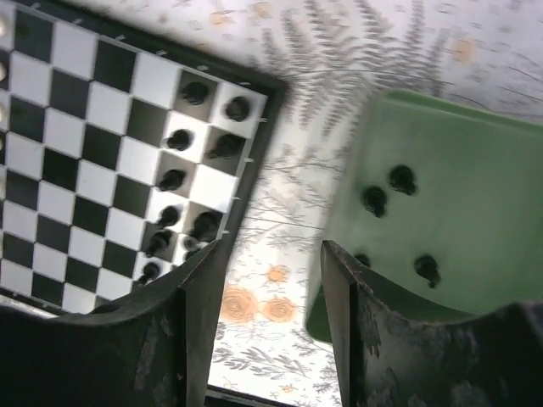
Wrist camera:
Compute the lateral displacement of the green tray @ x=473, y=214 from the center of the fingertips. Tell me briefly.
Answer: Around 15.9 cm right.
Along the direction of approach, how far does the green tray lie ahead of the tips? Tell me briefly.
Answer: Something like 8.1 cm.
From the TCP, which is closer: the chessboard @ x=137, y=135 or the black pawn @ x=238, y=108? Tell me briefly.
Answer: It's the black pawn that's closer.
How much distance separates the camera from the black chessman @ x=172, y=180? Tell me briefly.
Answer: Estimated at 25.6 cm.
